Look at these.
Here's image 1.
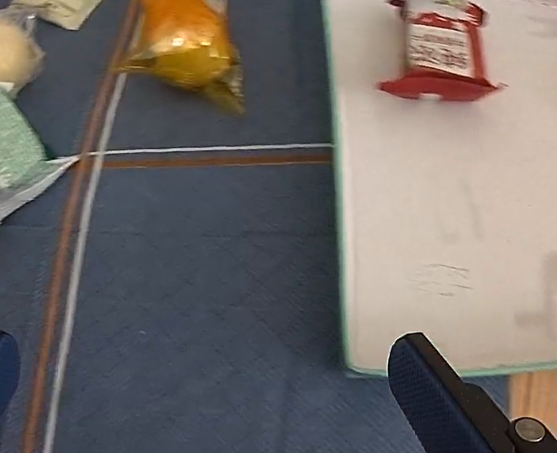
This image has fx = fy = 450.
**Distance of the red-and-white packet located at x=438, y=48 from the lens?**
Maybe 19.6cm.

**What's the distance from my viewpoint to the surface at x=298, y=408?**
16.4cm from the camera.

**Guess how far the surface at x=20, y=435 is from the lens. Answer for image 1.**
Roughly 16.0cm.

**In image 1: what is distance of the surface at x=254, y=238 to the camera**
19.4cm, roughly.

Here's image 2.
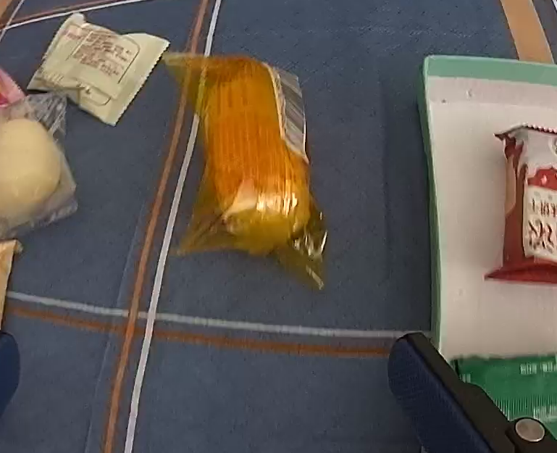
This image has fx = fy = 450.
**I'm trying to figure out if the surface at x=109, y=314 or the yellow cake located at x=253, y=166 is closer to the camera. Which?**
The yellow cake located at x=253, y=166 is closer to the camera.

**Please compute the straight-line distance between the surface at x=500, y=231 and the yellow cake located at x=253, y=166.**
approx 11.8cm

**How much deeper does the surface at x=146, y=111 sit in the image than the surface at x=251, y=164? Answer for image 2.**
Depth difference is 7.5cm.

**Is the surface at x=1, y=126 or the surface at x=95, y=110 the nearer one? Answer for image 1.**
The surface at x=1, y=126, I think.

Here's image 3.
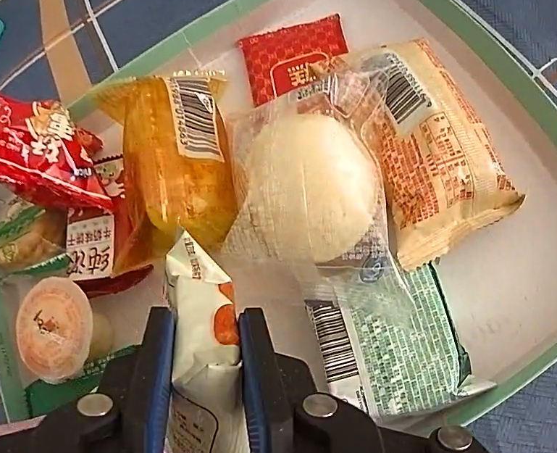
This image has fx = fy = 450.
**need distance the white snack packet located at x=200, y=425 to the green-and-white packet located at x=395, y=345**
I get 8.1cm.

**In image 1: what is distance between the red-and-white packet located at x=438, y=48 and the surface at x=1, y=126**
Roughly 22.4cm.

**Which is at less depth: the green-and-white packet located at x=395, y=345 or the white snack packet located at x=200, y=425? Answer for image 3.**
the white snack packet

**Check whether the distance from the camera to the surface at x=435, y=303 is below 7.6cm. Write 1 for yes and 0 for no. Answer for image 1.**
0

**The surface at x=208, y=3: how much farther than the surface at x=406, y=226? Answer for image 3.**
10.6cm farther.

